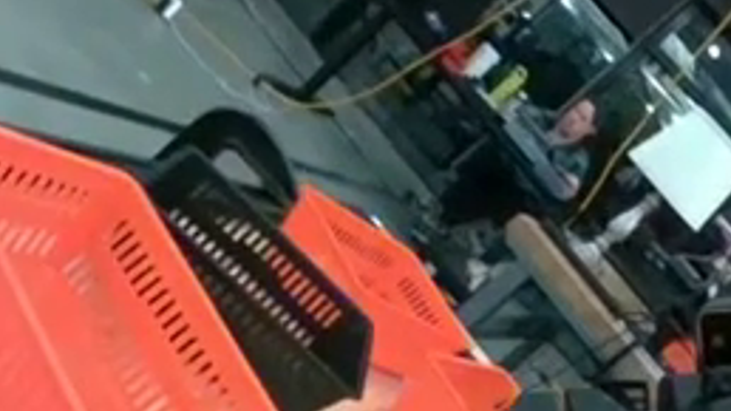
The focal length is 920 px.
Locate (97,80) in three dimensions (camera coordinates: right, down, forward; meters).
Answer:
(-0.905, -0.421, 3.314)

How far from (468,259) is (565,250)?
650mm

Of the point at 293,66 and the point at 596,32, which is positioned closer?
the point at 596,32

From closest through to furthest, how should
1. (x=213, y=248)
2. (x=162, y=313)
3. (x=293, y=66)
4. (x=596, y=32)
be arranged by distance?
(x=162, y=313) < (x=213, y=248) < (x=596, y=32) < (x=293, y=66)

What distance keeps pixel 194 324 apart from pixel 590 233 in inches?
86.40

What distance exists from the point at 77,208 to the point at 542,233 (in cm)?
177.9

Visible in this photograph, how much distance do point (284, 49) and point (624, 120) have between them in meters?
2.077

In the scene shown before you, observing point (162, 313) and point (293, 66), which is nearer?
point (162, 313)

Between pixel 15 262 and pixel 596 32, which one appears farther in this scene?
pixel 596 32

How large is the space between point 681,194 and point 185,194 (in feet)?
6.170

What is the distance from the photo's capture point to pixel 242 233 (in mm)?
563

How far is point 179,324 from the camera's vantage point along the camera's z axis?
15.99 inches

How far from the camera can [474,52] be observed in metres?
4.760

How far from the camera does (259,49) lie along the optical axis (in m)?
5.351

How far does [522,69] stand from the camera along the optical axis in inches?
185.64

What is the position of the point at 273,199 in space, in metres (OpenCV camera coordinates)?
(-0.070, -0.003, 0.734)

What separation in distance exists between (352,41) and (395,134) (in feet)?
1.843

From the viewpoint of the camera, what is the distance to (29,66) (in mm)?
2983

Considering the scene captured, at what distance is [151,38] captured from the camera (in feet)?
13.470

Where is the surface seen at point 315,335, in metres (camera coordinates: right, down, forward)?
(-0.029, 0.080, 0.560)

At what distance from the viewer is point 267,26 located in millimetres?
5565

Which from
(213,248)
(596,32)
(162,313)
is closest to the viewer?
(162,313)

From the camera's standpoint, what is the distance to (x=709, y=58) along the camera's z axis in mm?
4546
